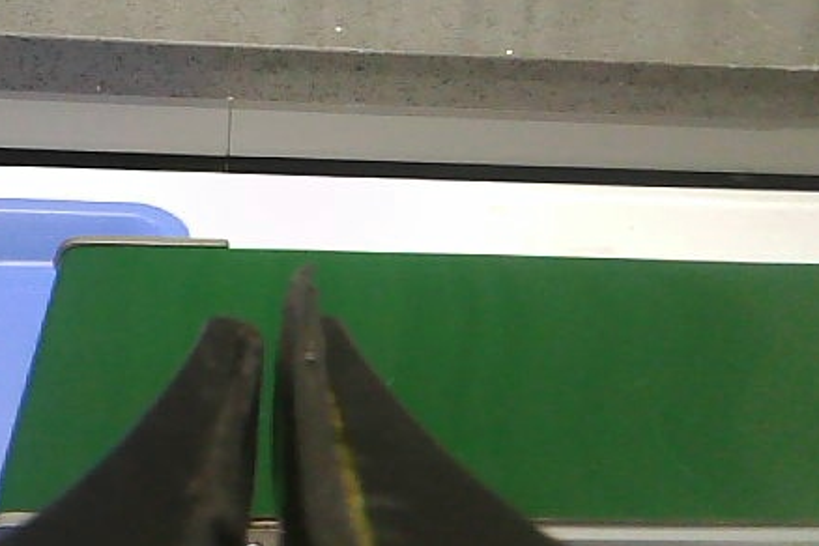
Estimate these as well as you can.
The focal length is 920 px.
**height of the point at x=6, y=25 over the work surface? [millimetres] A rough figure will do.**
0mm

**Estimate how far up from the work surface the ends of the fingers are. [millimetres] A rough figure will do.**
155mm

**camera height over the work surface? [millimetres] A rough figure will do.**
246mm

